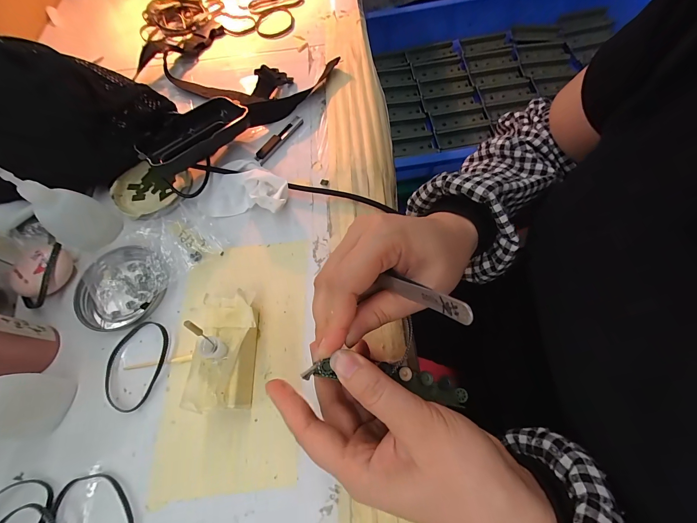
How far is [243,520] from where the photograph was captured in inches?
8.32

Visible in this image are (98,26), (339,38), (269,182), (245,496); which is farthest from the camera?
(98,26)

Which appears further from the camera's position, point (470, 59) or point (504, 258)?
point (470, 59)

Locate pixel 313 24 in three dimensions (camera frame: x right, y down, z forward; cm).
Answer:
(-4.9, -33.0, 43.1)

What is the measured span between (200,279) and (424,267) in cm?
19.9

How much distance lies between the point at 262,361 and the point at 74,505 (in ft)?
0.525

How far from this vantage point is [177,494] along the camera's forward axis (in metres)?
0.219

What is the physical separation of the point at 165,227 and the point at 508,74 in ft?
2.117

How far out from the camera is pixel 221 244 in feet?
0.960

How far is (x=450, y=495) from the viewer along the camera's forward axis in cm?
14.2

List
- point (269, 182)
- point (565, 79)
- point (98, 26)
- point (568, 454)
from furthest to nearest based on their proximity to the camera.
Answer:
point (565, 79) → point (98, 26) → point (269, 182) → point (568, 454)

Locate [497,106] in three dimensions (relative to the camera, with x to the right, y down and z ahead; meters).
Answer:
(0.270, -0.281, 0.561)

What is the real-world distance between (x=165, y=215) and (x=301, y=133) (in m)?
0.168

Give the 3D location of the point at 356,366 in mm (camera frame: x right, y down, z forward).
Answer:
(4, 57, 169)

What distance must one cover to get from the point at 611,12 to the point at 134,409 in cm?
97.7

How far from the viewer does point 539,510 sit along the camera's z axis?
5.63 inches

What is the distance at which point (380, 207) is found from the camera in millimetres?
296

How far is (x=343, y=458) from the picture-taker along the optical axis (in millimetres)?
164

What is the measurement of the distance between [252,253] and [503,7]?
2.291 ft

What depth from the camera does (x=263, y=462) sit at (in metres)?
0.223

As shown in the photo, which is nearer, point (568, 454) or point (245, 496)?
point (568, 454)

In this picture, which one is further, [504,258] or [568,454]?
[504,258]

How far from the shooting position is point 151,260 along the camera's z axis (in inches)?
11.30
